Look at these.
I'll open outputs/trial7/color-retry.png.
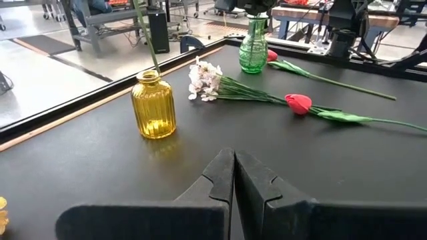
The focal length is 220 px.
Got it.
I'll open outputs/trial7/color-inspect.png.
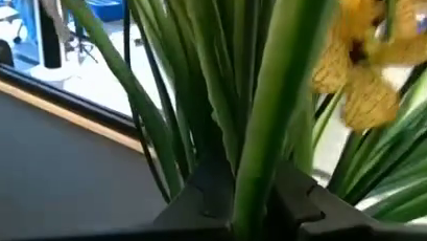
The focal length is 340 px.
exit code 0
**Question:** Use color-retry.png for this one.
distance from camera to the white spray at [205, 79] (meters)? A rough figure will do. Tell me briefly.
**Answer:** Along the camera's viewing axis, the white spray at [205, 79] is 0.46 m out.

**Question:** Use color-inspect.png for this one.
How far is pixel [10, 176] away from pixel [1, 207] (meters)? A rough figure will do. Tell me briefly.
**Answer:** Pixel [1, 207] lies at a distance from pixel [10, 176] of about 0.04 m.

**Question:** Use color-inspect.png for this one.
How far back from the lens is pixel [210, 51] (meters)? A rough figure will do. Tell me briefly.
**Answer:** From where the picture was taken, pixel [210, 51] is about 0.10 m away.

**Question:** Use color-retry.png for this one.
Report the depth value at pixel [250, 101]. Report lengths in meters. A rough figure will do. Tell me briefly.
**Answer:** Pixel [250, 101] appears at a camera distance of 0.46 m.

